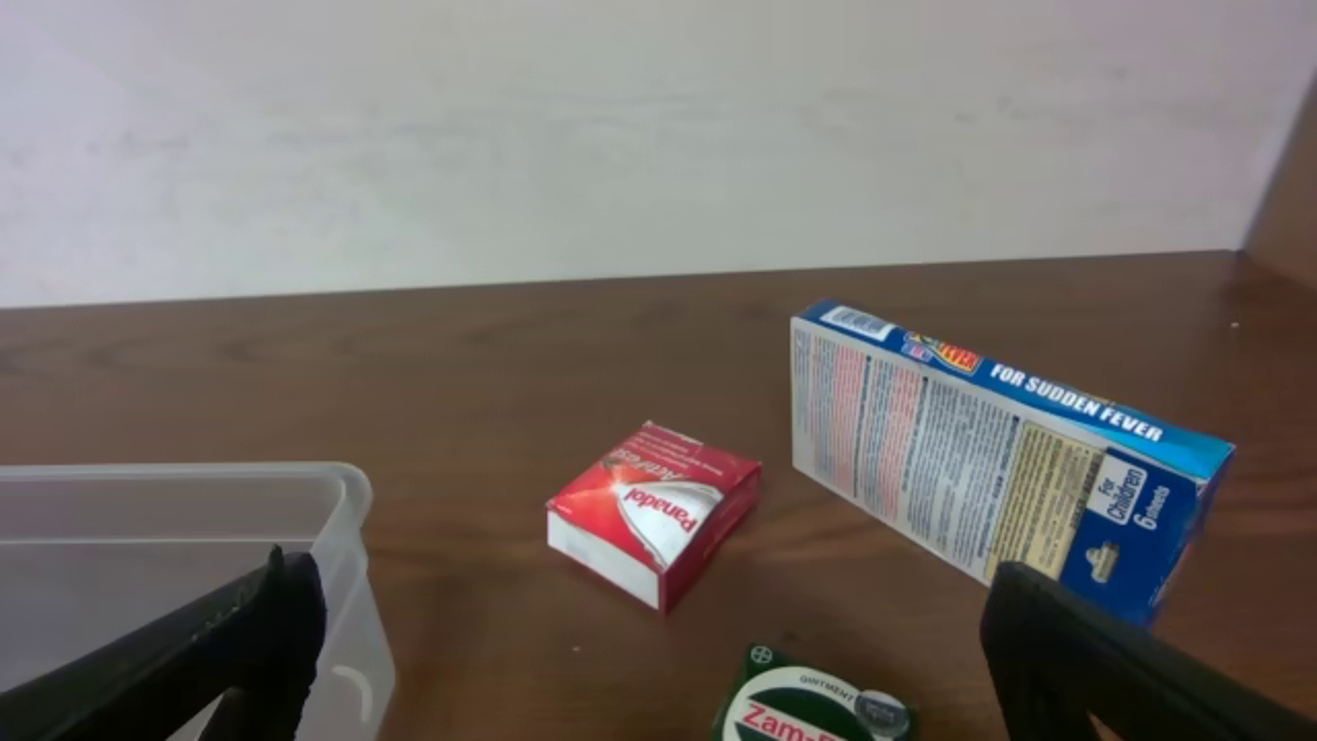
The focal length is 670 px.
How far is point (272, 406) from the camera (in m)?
0.452
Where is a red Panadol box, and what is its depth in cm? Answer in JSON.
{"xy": [651, 507], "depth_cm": 30.3}
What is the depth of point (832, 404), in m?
0.325
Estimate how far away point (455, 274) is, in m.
0.614
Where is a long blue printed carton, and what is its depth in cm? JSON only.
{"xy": [1013, 470], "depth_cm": 26.1}
